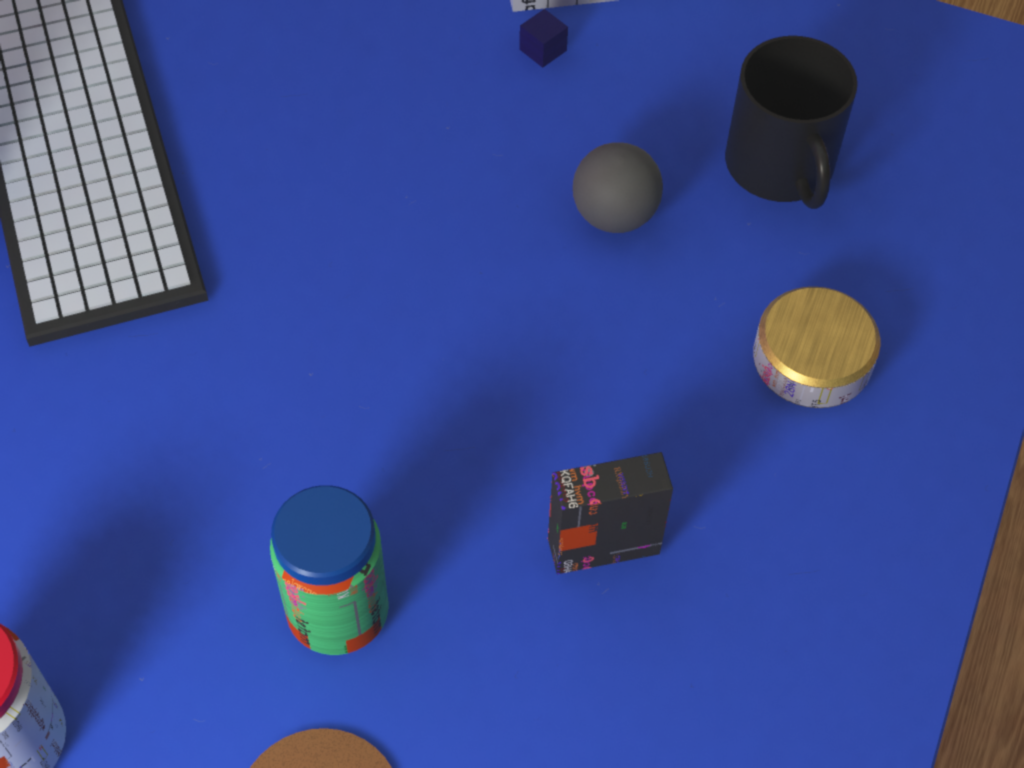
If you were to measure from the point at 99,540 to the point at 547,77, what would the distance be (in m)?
0.51

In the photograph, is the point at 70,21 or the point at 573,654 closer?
the point at 573,654

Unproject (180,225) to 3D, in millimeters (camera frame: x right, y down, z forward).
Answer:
(-245, -117, 1205)

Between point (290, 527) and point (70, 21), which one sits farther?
point (70, 21)

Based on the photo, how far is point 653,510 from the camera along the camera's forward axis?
1.02 metres

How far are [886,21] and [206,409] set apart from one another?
2.112 feet

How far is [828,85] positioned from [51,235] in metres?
0.59

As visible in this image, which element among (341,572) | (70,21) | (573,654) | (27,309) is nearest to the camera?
(341,572)

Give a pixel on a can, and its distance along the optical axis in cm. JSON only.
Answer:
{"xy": [816, 347], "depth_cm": 113.0}

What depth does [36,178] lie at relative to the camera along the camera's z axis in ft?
4.01

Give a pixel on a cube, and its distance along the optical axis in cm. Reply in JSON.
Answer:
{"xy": [543, 38], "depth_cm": 129.1}

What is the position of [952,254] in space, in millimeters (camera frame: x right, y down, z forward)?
(329, -97, 1218)

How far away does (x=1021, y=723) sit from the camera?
70.41 inches

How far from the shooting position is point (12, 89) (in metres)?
1.27

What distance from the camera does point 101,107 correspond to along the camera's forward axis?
1261mm

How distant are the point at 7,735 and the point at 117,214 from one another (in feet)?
1.42

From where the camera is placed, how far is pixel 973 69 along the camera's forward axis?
4.320 feet

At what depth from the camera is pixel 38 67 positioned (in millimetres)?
1282

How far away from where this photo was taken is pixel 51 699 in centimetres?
97.8
